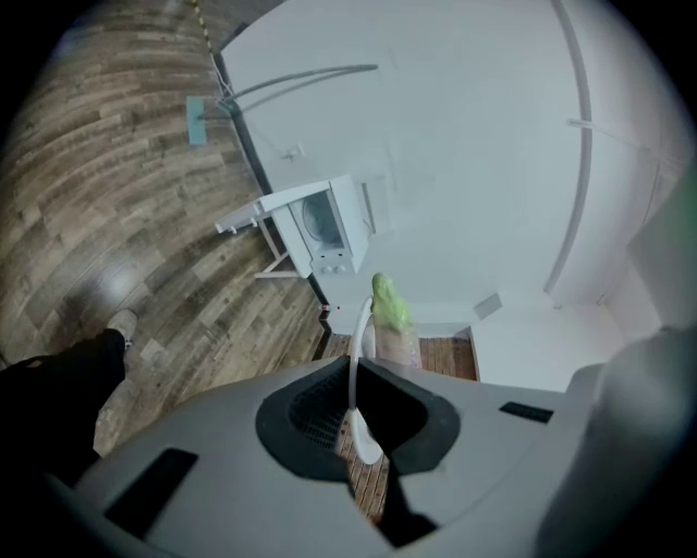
(1) Quick one: depth of the microwave seen at 327,223 (inches)?
Solution: 35.5
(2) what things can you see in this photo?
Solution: there's a white microwave with its door open, a bright green object by the gripper, a curved pole on a base, and a person's leg and shoe.
(3) Check whether the distance from the camera to the point seen at 390,301 exceeds 6 inches.
Solution: No.
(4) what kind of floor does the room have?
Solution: wood-look planks
(5) How far apart are the spot at 302,304 and the point seen at 390,301 in real space, point to point (inches)?
Solution: 54.9
(6) More than 20 inches between the camera and the spot at 290,197?
Solution: No.
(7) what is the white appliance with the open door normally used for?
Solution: heating up food
